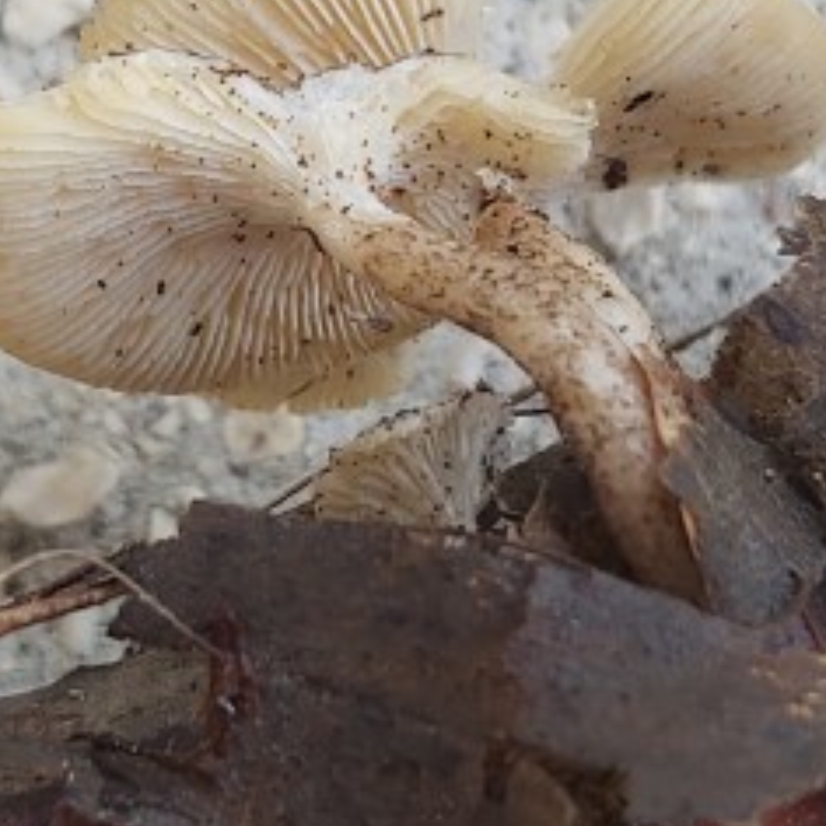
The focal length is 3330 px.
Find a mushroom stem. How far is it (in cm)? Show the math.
Position in the image: (558, 355)
Edges: (372, 204), (705, 600)
Size in pixels = √((705 − 372)² + (600 − 204)²) = 517 px
True size ≈ 2.6 cm
Distance = focal length × true size / size in pixels = 3330 × 2.6 / 517 = 16.7 cm
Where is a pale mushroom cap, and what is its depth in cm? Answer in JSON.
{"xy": [211, 215], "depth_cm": 17.5}
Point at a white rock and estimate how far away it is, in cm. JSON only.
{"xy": [57, 491], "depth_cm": 19.7}
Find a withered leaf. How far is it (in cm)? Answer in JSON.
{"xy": [474, 719], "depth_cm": 14.6}
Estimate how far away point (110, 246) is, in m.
0.173
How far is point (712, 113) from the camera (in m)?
0.178
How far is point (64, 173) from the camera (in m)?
0.166
